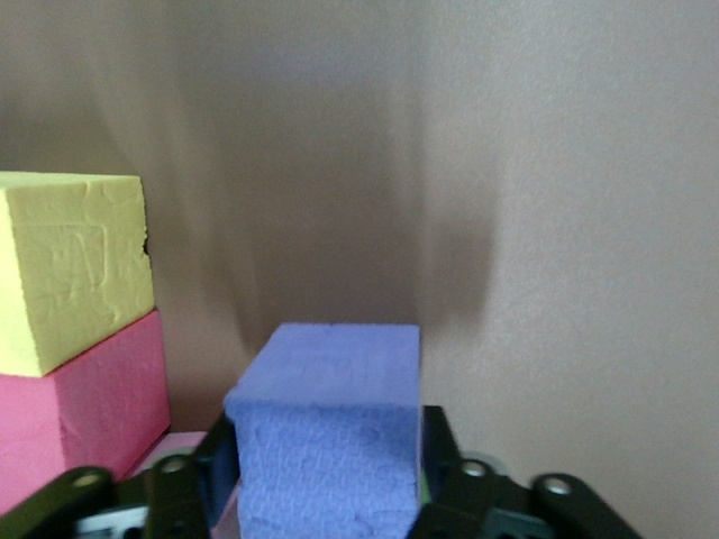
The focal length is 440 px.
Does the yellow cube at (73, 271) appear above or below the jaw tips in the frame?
Above.

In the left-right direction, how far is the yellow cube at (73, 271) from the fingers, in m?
0.087 meters left.

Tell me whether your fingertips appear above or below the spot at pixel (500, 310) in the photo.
Below.

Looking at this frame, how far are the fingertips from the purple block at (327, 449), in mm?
Roughly 40 millimeters.

